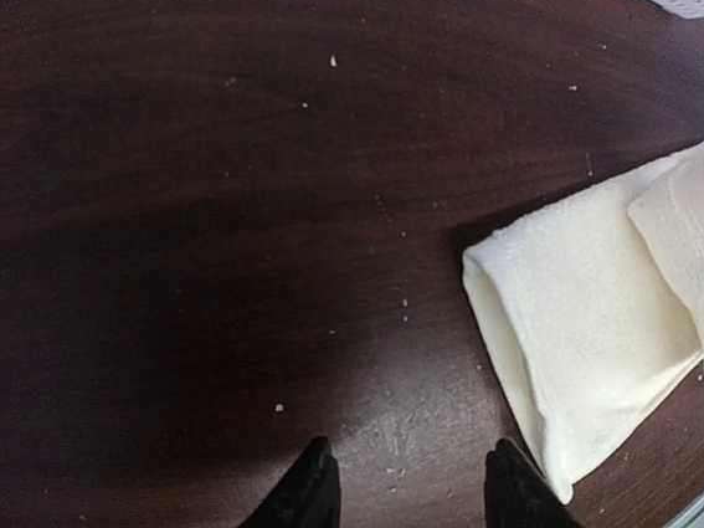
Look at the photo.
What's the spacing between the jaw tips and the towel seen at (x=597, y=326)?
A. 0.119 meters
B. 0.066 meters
A
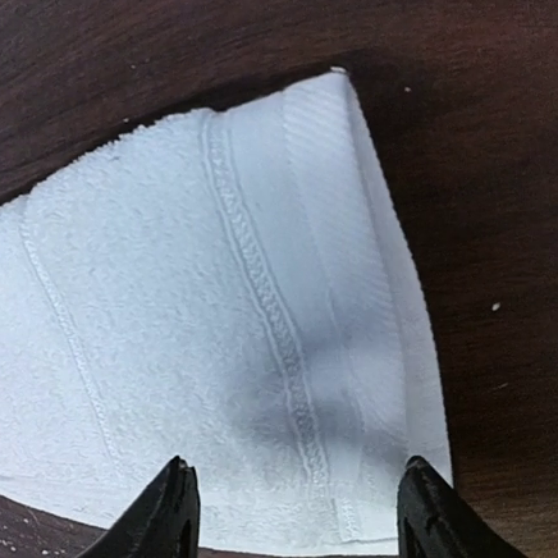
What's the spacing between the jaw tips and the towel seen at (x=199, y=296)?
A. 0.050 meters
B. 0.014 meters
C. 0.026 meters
A
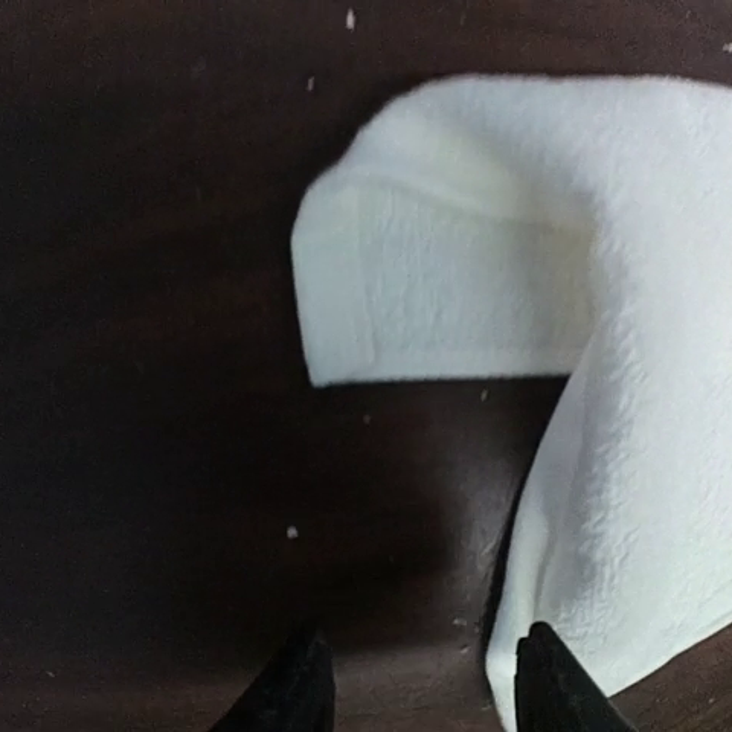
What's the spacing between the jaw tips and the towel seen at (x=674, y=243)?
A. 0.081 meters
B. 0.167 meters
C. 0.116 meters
C
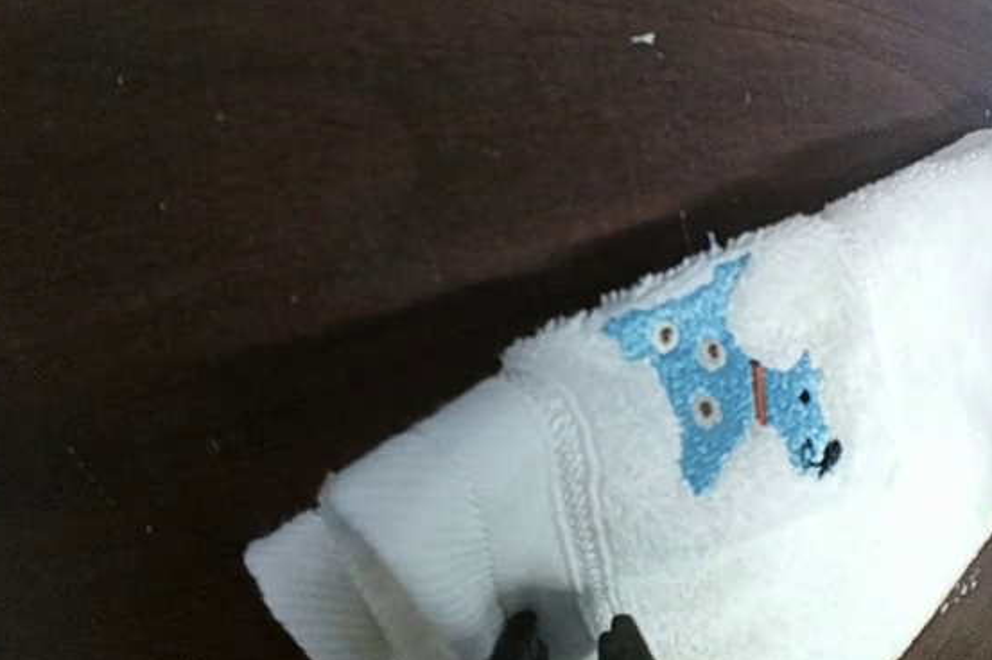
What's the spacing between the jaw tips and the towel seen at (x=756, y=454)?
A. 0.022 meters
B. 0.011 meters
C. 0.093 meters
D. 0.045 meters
D
